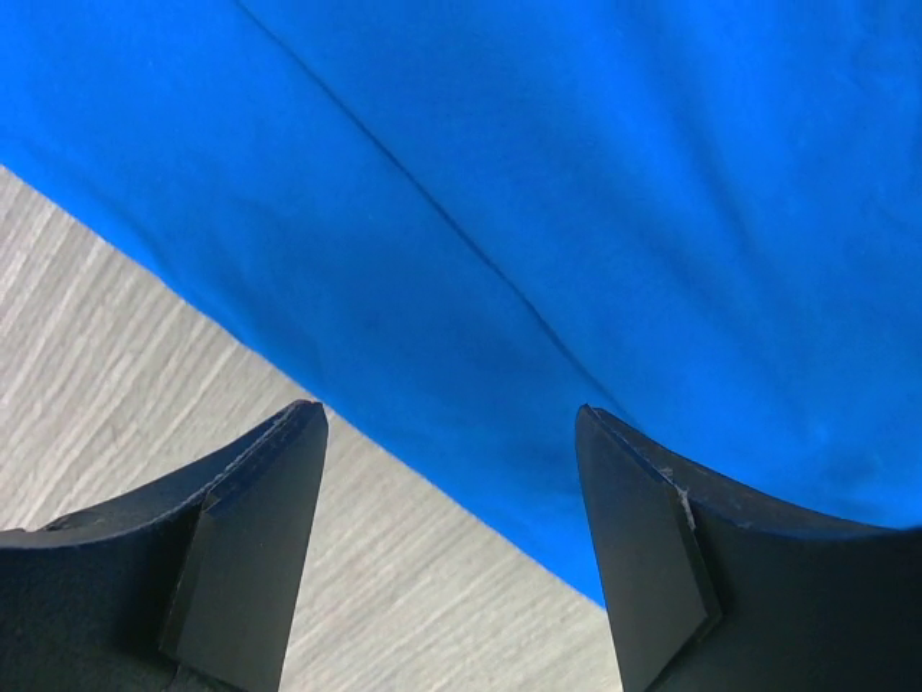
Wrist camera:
For the fingertips to be even with the blue cloth at 484,216, the arm must advance 4.4 centimeters.
Measured sideways from the fingers, the position of the blue cloth at 484,216 is 1.0 centimeters right.
